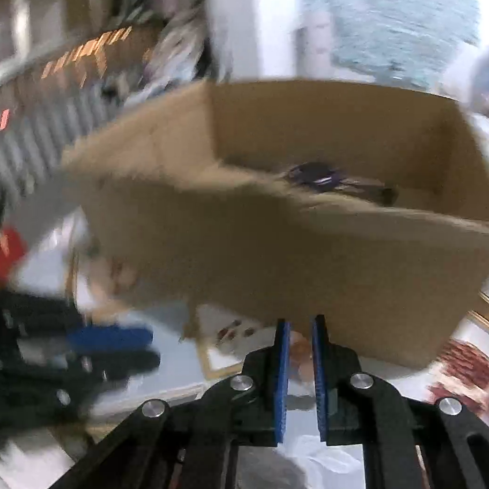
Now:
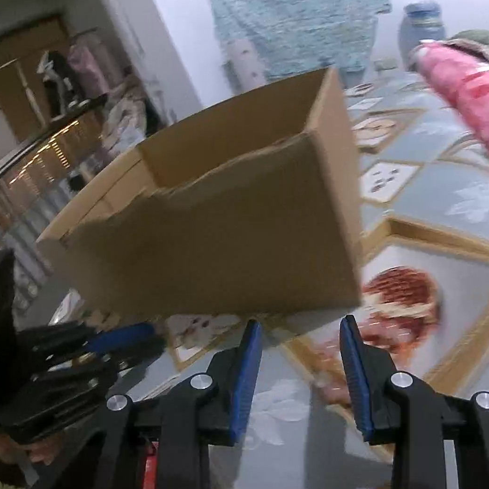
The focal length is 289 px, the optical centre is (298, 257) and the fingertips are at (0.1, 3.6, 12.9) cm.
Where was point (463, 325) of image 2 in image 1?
out of view
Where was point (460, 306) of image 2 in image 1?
out of view
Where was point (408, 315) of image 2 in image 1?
[467, 396]
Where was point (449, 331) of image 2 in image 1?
out of view
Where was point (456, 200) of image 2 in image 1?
out of view
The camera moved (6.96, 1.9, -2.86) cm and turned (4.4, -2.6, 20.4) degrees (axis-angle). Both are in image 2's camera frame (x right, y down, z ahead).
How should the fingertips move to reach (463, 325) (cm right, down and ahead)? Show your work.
In image 1: out of view, so can't triangulate
Depth by eye ≈ 13.2 cm
Right of the camera ≈ 8.8 cm
Down from the camera ≈ 3.6 cm
Offset = (right, down, depth) - fingertips = (8.8, 3.6, 13.2) - (0.1, 3.6, 12.9) = (8.7, 0.0, 0.3) cm
Between the fingers? no
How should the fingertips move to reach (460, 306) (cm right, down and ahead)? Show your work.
In image 1: out of view, so can't triangulate
Depth by eye ≈ 14.1 cm
Right of the camera ≈ 9.0 cm
Down from the camera ≈ 2.7 cm
Offset = (right, down, depth) - fingertips = (9.0, 2.7, 14.1) - (0.1, 3.6, 12.9) = (8.9, -0.9, 1.2) cm
Between the fingers? no
